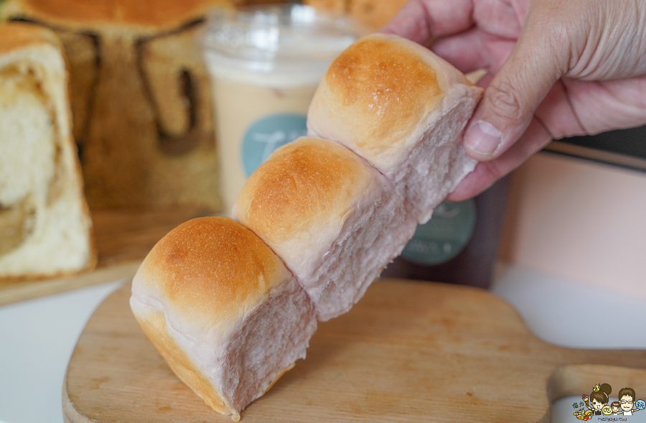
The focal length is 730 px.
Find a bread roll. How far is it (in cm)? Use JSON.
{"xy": [222, 312], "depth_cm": 22.8}
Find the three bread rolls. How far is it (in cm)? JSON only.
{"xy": [309, 222], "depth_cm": 23.1}
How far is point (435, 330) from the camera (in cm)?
29.4
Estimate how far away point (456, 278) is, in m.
0.34
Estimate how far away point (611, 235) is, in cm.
33.7
